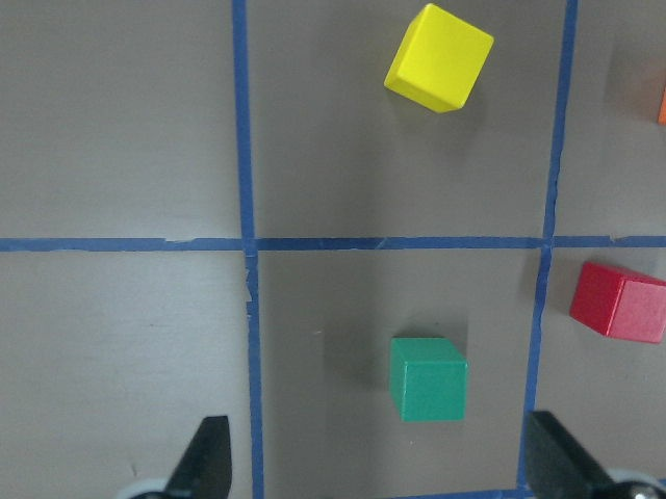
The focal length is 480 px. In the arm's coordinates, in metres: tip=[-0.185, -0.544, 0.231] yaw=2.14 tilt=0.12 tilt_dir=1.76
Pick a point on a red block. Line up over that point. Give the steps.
Red block: pixel (618, 301)
Where the gripper would land: (322, 279)
Offset right in the image ≈ 0.218 m
Offset up in the image ≈ -0.017 m
Image right, in the arm's axes = (cos(yaw), sin(yaw)) = (cos(2.14), sin(2.14)) = (-0.539, 0.842)
Image up, in the arm's axes = (-sin(yaw), cos(yaw)) = (-0.842, -0.539)
Move = offset right × image right + offset up × image up = 0.218 × (-0.539, 0.842) + (-0.017) × (-0.842, -0.539) = (-0.103, 0.193) m
New position = tip + move = (-0.185, -0.544) + (-0.103, 0.193) = (-0.288, -0.351) m
Distance to move = √((-0.103)² + 0.193²) = 0.219 m
Lined up before moving (within 0.02 m)? 0.219 ≥ 0.02, so no
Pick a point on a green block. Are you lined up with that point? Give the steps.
Green block: pixel (429, 369)
Where the gripper would land: (322, 279)
Offset right in the image ≈ 0.074 m
Offset up in the image ≈ -0.061 m
Image right, in the arm's axes = (cos(yaw), sin(yaw)) = (cos(2.14), sin(2.14)) = (-0.539, 0.842)
Image up, in the arm's axes = (-sin(yaw), cos(yaw)) = (-0.842, -0.539)
Move = offset right × image right + offset up × image up = 0.074 × (-0.539, 0.842) + (-0.061) × (-0.842, -0.539) = (0.011, 0.095) m
New position = tip + move = (-0.185, -0.544) + (0.011, 0.095) = (-0.174, -0.449) m
Distance to move = √(0.011² + 0.095²) = 0.096 m
Lined up (within 0.02 m)? 0.096 ≥ 0.02, so no
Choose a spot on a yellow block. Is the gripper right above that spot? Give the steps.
Yellow block: pixel (442, 52)
Where the gripper would land: (322, 279)
Offset right in the image ≈ 0.077 m
Offset up in the image ≈ 0.158 m
Image right, in the arm's axes = (cos(yaw), sin(yaw)) = (cos(2.14), sin(2.14)) = (-0.539, 0.842)
Image up, in the arm's axes = (-sin(yaw), cos(yaw)) = (-0.842, -0.539)
Move = offset right × image right + offset up × image up = 0.077 × (-0.539, 0.842) + 0.158 × (-0.842, -0.539) = (-0.175, -0.020) m
New position = tip + move = (-0.185, -0.544) + (-0.175, -0.020) = (-0.360, -0.564) m
Distance to move = √((-0.175)² + (-0.020)²) = 0.176 m
Lined up (within 0.02 m)? 0.176 ≥ 0.02, so no
